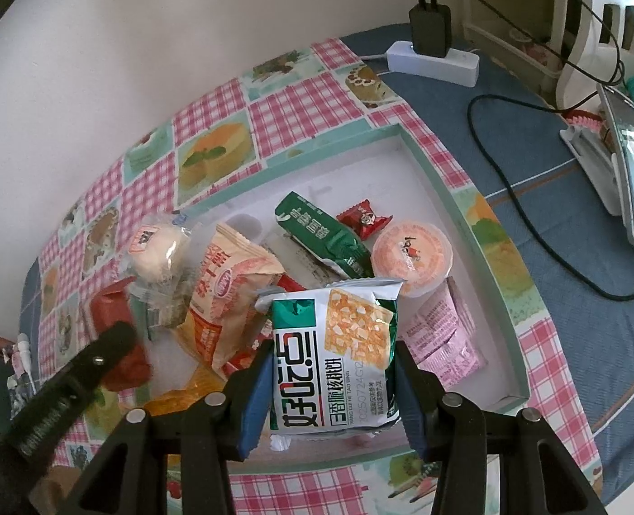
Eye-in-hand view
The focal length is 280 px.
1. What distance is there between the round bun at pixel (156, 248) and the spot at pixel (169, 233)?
1.8cm
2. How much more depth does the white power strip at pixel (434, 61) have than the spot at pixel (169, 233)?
3.7cm
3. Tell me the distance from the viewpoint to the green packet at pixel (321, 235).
17.0cm
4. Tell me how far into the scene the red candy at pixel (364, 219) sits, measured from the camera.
20.0cm
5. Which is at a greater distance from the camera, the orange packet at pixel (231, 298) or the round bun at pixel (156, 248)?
the round bun
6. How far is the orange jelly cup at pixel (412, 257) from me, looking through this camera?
15.5cm
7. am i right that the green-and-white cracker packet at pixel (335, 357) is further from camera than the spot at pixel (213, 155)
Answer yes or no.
no
